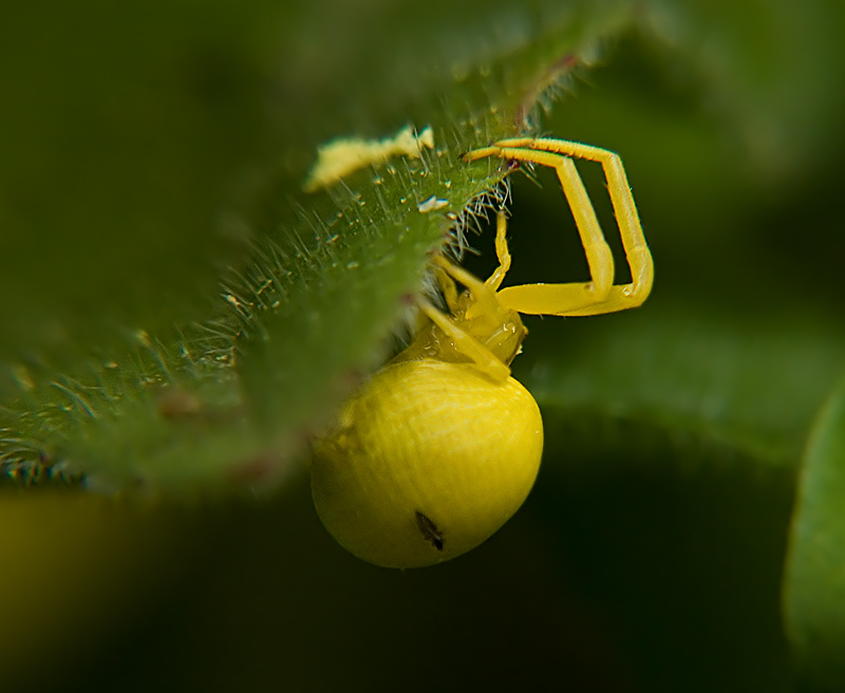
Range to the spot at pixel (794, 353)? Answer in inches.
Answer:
Looks like 1.9 in.
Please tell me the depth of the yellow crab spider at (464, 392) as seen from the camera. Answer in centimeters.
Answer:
I'd estimate 3.6 cm.
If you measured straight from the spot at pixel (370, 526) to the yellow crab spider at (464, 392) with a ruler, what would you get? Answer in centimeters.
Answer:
Roughly 0.4 cm in a straight line.
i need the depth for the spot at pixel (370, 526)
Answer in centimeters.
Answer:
Its depth is about 3.6 cm.
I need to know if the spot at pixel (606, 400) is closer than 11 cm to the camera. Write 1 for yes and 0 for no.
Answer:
1
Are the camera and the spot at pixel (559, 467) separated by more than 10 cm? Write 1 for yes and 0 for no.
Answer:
0
